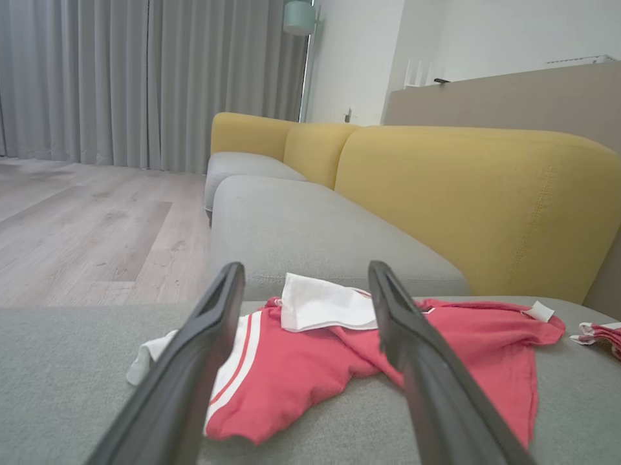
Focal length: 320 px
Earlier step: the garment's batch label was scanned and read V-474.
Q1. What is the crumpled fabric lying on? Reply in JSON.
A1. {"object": "crumpled fabric", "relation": "on", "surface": "grey cushioned surface"}

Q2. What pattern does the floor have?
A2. The floor has a wood-plank pattern with visible grain.

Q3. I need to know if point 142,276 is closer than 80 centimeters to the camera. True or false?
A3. false

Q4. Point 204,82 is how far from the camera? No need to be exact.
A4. ~314 centimeters

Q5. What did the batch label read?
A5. The batch label read V-474.

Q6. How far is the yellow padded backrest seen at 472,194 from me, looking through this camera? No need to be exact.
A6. ~80 centimeters

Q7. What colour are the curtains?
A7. The curtains are grey.

